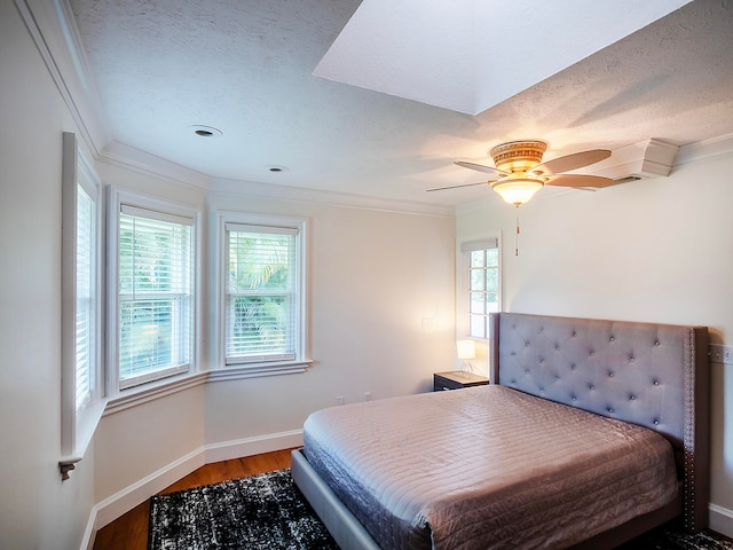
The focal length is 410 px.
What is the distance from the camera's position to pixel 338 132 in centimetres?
238

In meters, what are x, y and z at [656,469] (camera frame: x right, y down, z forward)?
(1.62, 1.08, 2.29)

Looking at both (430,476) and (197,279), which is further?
(197,279)

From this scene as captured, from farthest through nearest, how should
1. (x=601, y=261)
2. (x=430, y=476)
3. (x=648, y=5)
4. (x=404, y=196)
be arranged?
(x=404, y=196) → (x=601, y=261) → (x=430, y=476) → (x=648, y=5)

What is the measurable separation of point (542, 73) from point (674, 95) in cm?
70

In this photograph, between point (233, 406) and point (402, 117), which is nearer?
point (402, 117)

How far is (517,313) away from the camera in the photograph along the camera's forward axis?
3.76 meters

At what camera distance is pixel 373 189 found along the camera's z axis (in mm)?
3781

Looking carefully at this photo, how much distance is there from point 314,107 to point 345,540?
85.2 inches

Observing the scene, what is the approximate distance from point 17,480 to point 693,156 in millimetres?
3608

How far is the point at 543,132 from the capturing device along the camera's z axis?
2.30 meters

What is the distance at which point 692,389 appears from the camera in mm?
2408

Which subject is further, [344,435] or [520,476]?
[344,435]

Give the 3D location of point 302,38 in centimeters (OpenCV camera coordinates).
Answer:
(-23, -85, 147)

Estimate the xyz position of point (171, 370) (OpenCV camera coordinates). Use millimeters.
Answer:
(-1476, 723, 3104)

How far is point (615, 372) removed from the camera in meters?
2.82

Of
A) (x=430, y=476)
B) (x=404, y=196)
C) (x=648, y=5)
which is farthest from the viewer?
(x=404, y=196)

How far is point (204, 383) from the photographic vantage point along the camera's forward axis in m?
3.42

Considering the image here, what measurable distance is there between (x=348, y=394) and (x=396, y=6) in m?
3.27

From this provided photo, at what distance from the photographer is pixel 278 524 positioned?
2516mm

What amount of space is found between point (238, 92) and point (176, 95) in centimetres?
30

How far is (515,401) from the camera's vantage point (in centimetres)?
313

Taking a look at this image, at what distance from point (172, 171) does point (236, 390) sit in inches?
73.3
